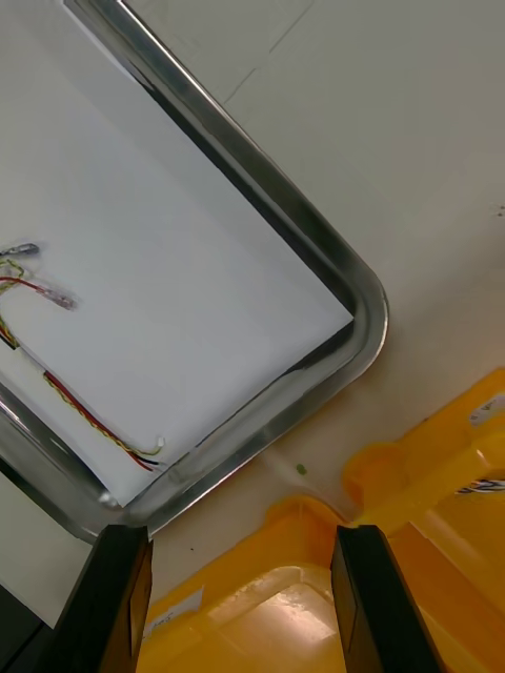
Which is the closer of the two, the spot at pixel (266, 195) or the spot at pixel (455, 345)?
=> spot at pixel (266, 195)
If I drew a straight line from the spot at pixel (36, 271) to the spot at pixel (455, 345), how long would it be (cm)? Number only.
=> 25.6
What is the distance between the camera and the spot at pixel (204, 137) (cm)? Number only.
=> 21.5
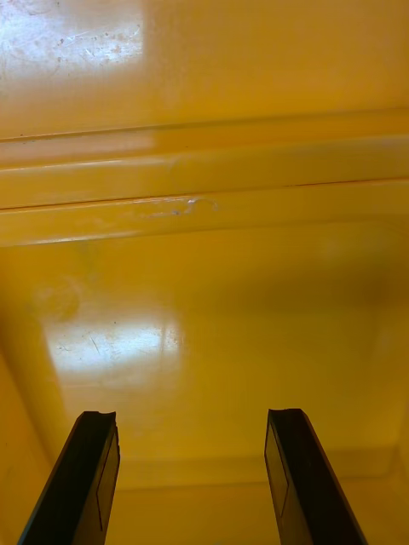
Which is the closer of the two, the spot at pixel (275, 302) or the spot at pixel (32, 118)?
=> spot at pixel (32, 118)
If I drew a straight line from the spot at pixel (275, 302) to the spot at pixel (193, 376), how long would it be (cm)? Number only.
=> 8.3
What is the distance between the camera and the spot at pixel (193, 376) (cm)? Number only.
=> 24.5
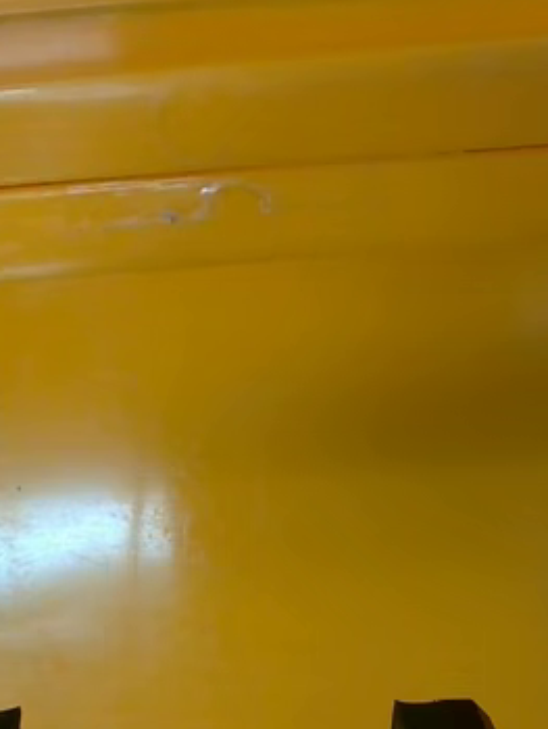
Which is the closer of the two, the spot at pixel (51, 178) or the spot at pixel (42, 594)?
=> spot at pixel (51, 178)
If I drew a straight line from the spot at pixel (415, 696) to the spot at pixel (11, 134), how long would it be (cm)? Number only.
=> 22.0
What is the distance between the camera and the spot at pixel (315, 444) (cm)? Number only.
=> 21.9
